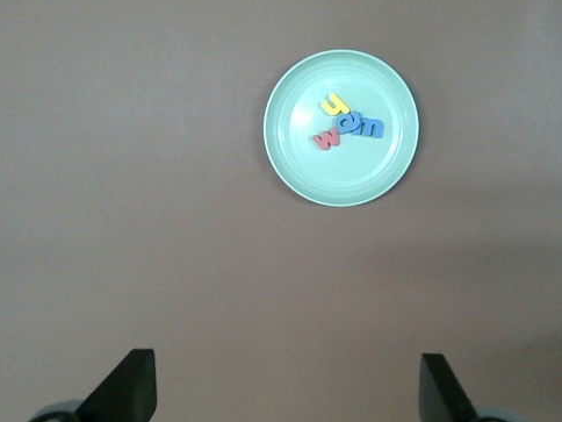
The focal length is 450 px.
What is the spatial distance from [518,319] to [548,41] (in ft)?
1.243

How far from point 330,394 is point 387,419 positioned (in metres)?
0.093

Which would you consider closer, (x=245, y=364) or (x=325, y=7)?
(x=325, y=7)

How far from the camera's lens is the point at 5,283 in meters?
0.690

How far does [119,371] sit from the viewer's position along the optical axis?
0.148 m

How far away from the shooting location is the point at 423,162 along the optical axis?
0.593 metres

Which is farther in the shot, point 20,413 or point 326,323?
point 20,413

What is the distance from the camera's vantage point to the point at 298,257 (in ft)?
2.080

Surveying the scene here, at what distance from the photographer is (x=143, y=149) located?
0.635 meters

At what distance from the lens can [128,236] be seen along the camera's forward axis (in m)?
0.658

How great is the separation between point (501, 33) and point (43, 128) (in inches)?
24.81

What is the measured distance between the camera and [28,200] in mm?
666

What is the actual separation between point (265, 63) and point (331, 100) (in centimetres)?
10.1

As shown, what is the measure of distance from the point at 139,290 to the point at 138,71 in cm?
30.6

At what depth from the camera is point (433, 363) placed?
0.137 metres

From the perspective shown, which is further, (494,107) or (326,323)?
(326,323)

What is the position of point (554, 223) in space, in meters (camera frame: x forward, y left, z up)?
(0.586, -0.375, -0.018)

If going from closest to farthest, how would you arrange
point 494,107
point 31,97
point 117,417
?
1. point 117,417
2. point 494,107
3. point 31,97

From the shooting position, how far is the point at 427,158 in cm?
59.2

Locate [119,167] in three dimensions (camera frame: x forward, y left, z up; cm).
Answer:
(64.3, 22.4, 6.0)

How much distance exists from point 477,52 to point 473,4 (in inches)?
2.43

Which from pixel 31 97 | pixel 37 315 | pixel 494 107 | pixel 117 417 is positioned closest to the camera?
pixel 117 417

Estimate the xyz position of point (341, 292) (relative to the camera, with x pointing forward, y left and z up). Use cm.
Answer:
(63.5, -8.7, -11.5)
